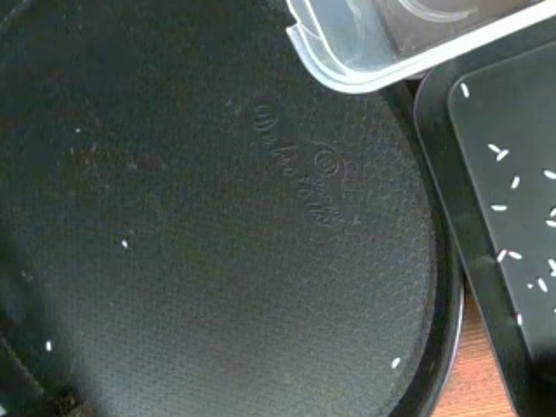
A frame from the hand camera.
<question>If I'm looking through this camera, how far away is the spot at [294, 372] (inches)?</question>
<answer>~13.3 in</answer>
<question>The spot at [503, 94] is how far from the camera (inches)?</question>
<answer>~10.0 in</answer>
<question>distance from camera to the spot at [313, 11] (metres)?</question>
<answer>~0.194 m</answer>
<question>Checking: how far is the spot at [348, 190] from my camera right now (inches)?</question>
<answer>~11.7 in</answer>
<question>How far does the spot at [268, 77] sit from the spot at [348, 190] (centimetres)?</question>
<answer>~7.2 cm</answer>
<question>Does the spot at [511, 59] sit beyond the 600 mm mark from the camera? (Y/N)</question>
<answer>N</answer>
